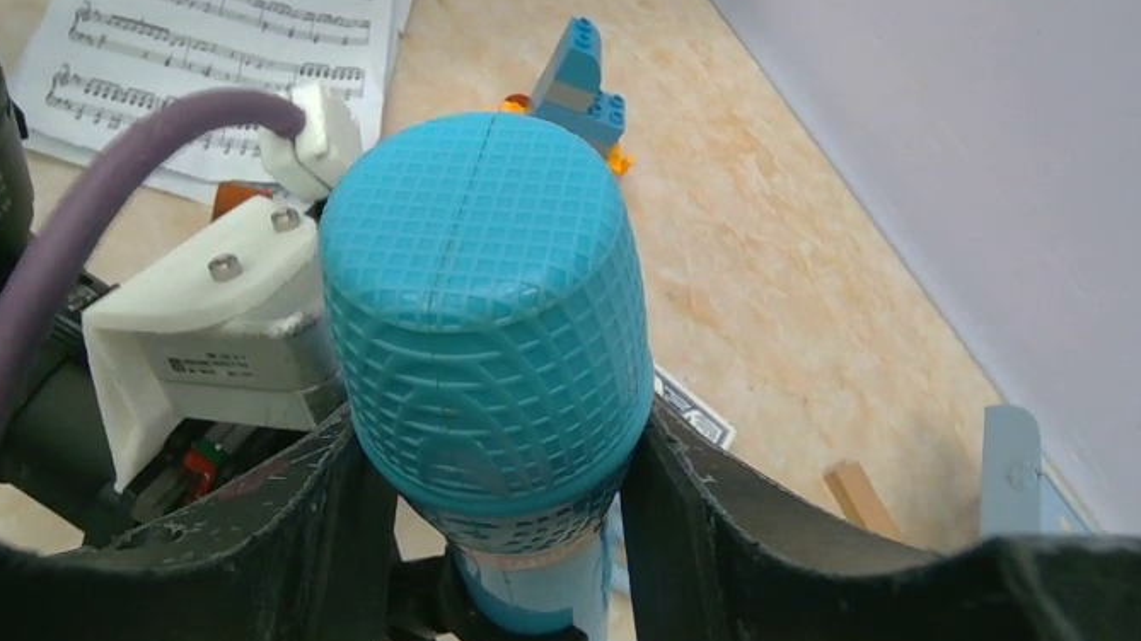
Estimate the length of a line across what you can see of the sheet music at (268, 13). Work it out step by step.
True span ≈ 22.6 cm
Edge pixels: (46, 13), (396, 13)
Apparent span = 396 - 46 = 350 px
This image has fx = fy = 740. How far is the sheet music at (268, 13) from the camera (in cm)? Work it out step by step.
Depth = focal length × true span / apparent span = 740 × 22.6 / 350 = 47.8 cm
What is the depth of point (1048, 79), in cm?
56.9
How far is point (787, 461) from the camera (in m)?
0.51
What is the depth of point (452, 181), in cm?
8.9
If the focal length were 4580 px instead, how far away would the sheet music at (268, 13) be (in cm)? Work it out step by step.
Depth = focal length × true span / apparent span = 4580 × 22.6 / 350 = 295.7 cm
